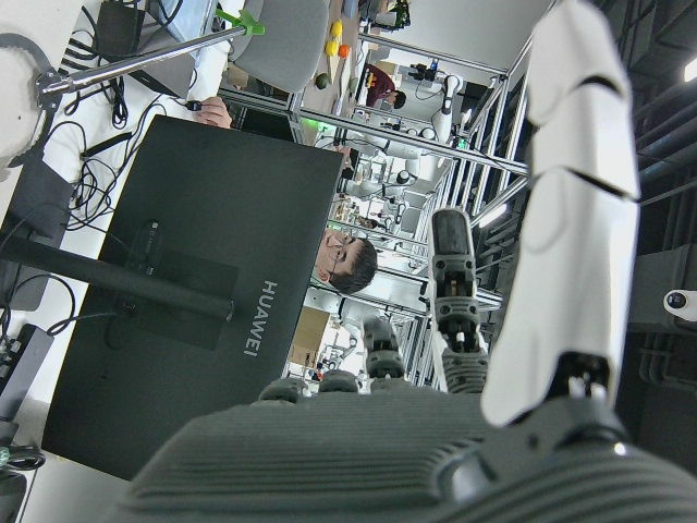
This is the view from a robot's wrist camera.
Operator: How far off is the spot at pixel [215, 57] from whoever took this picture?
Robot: 124.2 centimeters
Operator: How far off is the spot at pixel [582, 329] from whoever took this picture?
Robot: 8.2 centimeters
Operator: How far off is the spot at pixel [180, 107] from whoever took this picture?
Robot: 113.3 centimeters
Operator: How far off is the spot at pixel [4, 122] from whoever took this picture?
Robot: 54.1 centimeters
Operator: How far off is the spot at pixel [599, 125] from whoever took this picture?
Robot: 9.2 centimeters
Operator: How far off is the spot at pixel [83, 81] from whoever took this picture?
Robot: 61.7 centimeters
